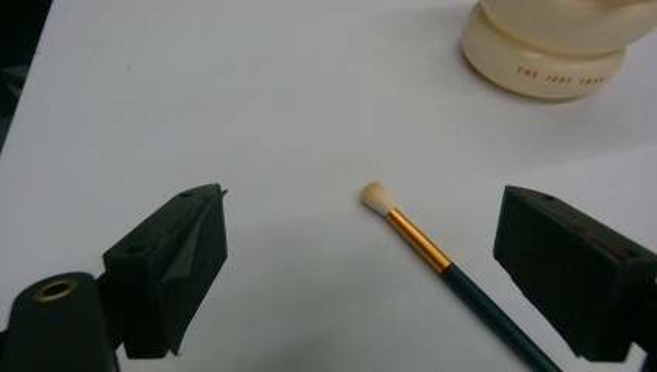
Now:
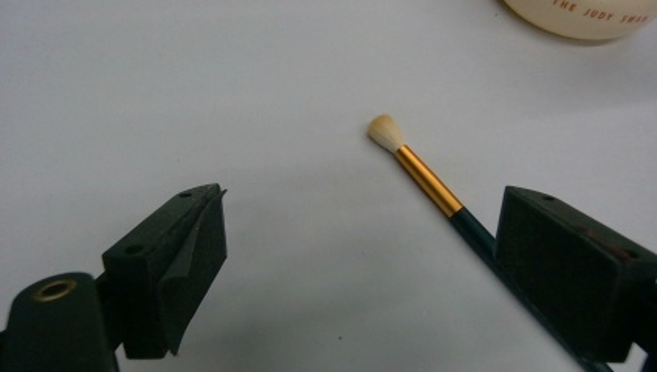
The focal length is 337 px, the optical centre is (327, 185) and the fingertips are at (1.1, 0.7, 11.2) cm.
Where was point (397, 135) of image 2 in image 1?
[387, 200]
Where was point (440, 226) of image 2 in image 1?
[432, 282]
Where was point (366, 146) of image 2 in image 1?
[359, 211]
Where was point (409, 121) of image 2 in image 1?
[398, 187]
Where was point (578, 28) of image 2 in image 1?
[544, 90]
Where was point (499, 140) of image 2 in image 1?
[482, 196]
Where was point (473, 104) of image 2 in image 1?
[456, 165]
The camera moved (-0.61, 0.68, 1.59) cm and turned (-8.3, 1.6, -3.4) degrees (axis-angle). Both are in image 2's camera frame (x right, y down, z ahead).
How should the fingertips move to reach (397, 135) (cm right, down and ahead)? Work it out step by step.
Same point in image 1: (387, 200)
Lens distortion: small
Without the rotation = (387, 200) rotated by (8.3, -1.6, 3.4) degrees = (378, 154)
Parallax in x = 378 − 397 = -19 px
Pixels from centre = 378 − 327 = 51 px
Depth = (focal length × move right − pixels from centre × move ahead) / parallax = (337 × (-0.61) − 51 × 1.59) / (-19) = (-205.57 − 81.09) / (-19) = -286.66 / (-19) = 15.1 cm
Right of the camera = (x − centre x) × depth / focal length = (397 − 327) × 15.1 / 337 = 3.1 cm
Down from the camera = (y − centre y) × depth / focal length = (135 − 185) × 15.1 / 337 = -2.2 cm
From the fingertips = (right, down, depth) − fingertips = (3.1, -2.2, 15.1) − (1.1, 0.7, 11.2) = (2.0, -2.9, 3.9) cm
Between the fingers? no
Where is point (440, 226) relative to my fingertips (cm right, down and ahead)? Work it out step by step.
Same point in image 1: (432, 282)
Lens distortion: small
Without the rotation = (432, 282) rotated by (8.3, -1.6, 3.4) degrees = (414, 236)
Parallax in x = 414 − 440 = -26 px
Pixels from centre = 414 − 327 = 87 px
Depth = (focal length × move right − pixels from centre × move ahead) / parallax = (337 × (-0.61) − 87 × 1.59) / (-26) = (-205.57 − 138.33) / (-26) = -343.9 / (-26) = 13.2 cm
Right of the camera = (x − centre x) × depth / focal length = (440 − 327) × 13.2 / 337 = 4.4 cm
Down from the camera = (y − centre y) × depth / focal length = (226 − 185) × 13.2 / 337 = 1.6 cm
From the fingertips = (right, down, depth) − fingertips = (4.4, 1.6, 13.2) − (1.1, 0.7, 11.2) = (3.3, 0.9, 2.0) cm
Between the fingers? no
